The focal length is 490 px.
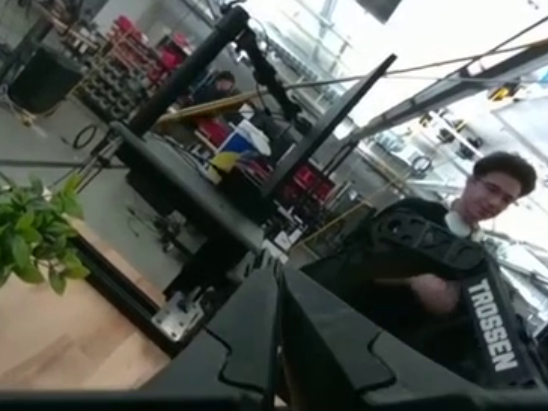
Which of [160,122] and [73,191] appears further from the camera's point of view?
[160,122]

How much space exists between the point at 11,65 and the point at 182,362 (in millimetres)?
4798

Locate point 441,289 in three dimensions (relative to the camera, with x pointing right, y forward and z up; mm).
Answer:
(183, 553, -93)

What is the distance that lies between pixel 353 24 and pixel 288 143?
319.3 centimetres

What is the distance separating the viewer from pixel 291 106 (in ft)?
4.577

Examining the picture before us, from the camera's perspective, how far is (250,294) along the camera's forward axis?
0.294 ft

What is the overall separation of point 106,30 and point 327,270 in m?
4.255

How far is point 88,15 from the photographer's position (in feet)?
13.865

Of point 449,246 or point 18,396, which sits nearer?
point 18,396

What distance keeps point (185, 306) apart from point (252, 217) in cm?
58.6

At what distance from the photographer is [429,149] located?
4.628 m

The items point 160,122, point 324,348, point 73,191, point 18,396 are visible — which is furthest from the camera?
point 160,122

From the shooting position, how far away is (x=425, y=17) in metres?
3.730

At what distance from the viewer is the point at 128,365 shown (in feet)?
1.986

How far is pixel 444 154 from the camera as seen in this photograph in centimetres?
459.8

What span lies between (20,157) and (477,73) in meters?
3.015

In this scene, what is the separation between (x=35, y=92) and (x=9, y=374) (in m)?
4.105

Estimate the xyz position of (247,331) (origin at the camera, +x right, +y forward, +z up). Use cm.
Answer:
(-0.4, 7.4, -1.9)

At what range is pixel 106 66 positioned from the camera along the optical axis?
14.107 feet

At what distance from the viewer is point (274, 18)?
4.291 meters

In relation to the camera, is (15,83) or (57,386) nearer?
(57,386)

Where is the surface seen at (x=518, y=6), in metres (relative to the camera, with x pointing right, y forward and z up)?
(1.453, 3.016, 1.188)

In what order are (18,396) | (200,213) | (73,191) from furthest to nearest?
(200,213), (73,191), (18,396)
